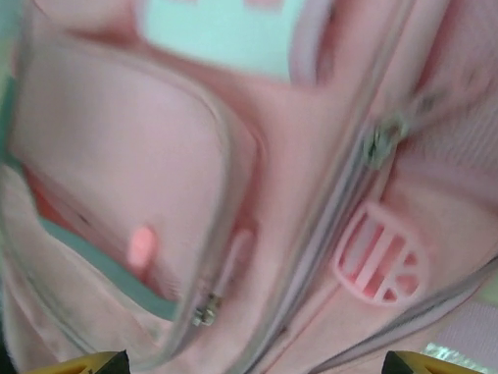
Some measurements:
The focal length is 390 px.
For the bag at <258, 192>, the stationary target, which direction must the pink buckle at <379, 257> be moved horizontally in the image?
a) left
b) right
a)
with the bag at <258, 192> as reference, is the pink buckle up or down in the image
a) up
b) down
b)
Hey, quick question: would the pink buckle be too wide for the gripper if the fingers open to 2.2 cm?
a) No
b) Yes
b)
